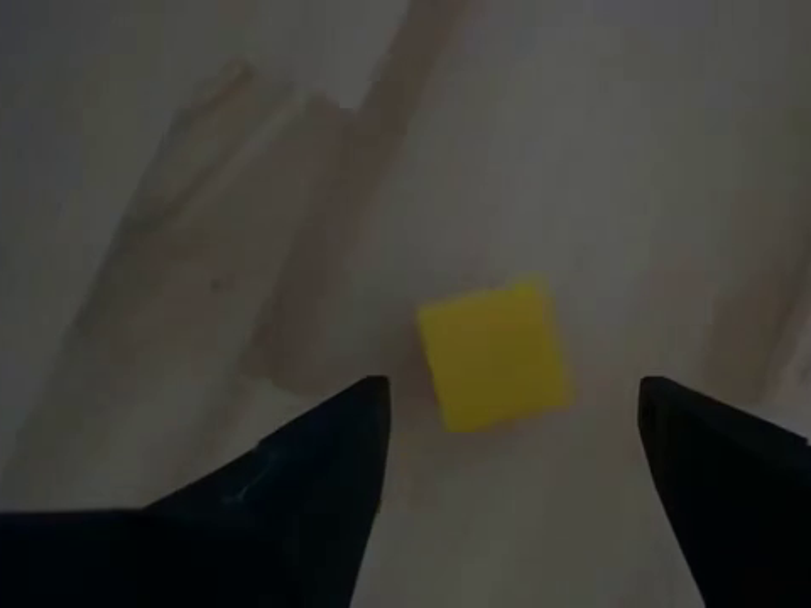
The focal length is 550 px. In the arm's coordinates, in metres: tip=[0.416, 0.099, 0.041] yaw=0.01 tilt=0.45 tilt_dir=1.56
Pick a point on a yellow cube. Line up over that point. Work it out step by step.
Yellow cube: pixel (495, 353)
Going straight down, the gripper lands at: (511, 393)
Gap right in the picture ≈ -0.004 m
Gap up in the picture ≈ 0.009 m
Picture right, in the arm's axes = (cos(yaw), sin(yaw)) = (cos(0.01), sin(0.01)) = (1.000, 0.010)
Picture up, in the arm's axes = (-sin(yaw), cos(yaw)) = (-0.010, 1.000)
Move = gap right × picture right + gap up × picture up = -0.004 × (1.000, 0.010) + 0.009 × (-0.010, 1.000) = (-0.004, 0.009) m
Goal = tip + move = (0.416, 0.099) + (-0.004, 0.009) = (0.412, 0.108) m
Distance to move = √((-0.004)² + 0.009²) = 0.010 m
Lined up to begin with (within 0.02 m)? 0.010 < 0.02, so yes
